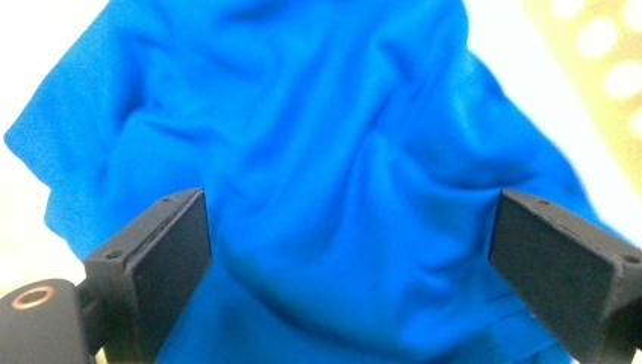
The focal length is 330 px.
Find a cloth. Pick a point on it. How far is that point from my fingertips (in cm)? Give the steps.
Where the fingertips would meet: pixel (348, 203), depth ≈ 11.4 cm
Cloth: pixel (326, 174), depth ≈ 9.5 cm
Forward = object depth - fingertip depth = 9.5 - 11.4 = -1.9 cm
Right of the fingertips ≈ -0.8 cm
Down from the fingertips ≈ -1.0 cm
Total distance = √(forward² + right² + down²) = √((-1.9)² + (-0.8)² + (-1.0)²) = 2.3 cm
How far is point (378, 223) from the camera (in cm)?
9.5
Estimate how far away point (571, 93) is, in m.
0.113
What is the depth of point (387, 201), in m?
0.095
